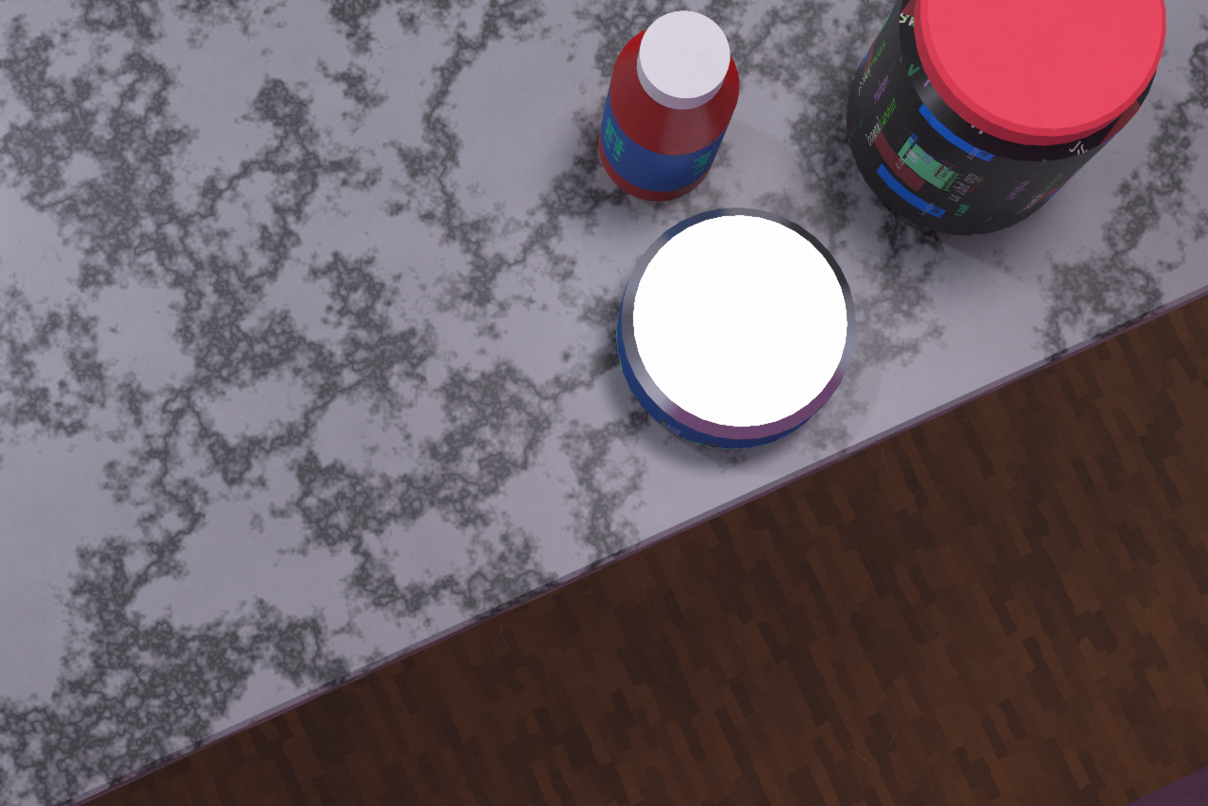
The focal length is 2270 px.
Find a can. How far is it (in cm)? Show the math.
Position in the image: (735, 327)
Edges: (681, 437), (789, 221)
Size in the image = sqrt((789 - 681)**2 + (437 - 221)**2) = 241 px
Actual size ~ 8.7 cm
Distance = focal length * actual size / size in the image = 2270 * 8.7 / 241 = 81.9 cm
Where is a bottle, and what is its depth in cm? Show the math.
Position in the image: (668, 107)
Edges: (608, 92), (729, 119)
Size in the image = sqrt((729 - 608)**2 + (119 - 92)**2) = 124 px
Actual size ~ 4.3 cm
Distance = focal length * actual size / size in the image = 2270 * 4.3 / 124 = 78.7 cm
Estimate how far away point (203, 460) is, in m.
0.83
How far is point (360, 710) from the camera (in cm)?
158.0
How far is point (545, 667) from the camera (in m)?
1.59
